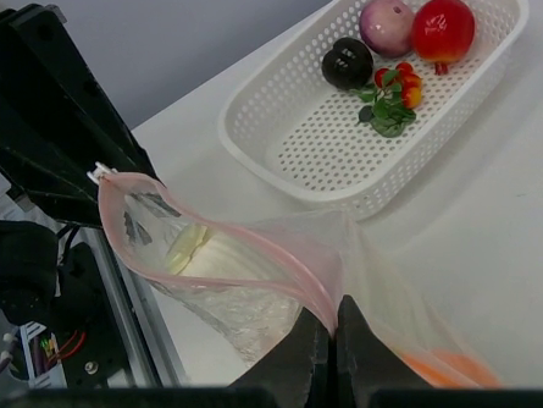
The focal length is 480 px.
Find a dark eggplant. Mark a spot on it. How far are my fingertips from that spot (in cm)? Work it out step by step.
Where the fingertips would meet: pixel (332, 304), depth ≈ 14.9 cm
Dark eggplant: pixel (347, 62), depth ≈ 59.6 cm
Forward = object depth - fingertip depth = 59.6 - 14.9 = 44.7 cm
Right of the fingertips ≈ 1.3 cm
Down from the fingertips ≈ -24.3 cm
Distance = √(forward² + right² + down²) = √(44.7² + 1.3² + (-24.3)²) = 50.9 cm
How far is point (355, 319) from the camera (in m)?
0.120
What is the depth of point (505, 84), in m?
0.576
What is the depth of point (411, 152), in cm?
46.4
